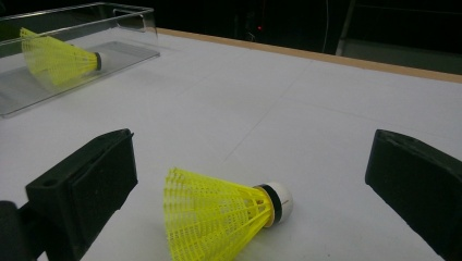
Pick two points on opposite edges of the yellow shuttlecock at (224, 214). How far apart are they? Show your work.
True size ≈ 8.2 cm
Edges: (163, 214), (289, 214)
Size in the image = 289 - 163 = 126 px
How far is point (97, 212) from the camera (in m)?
0.065
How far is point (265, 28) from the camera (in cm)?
167.0
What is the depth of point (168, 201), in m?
0.154
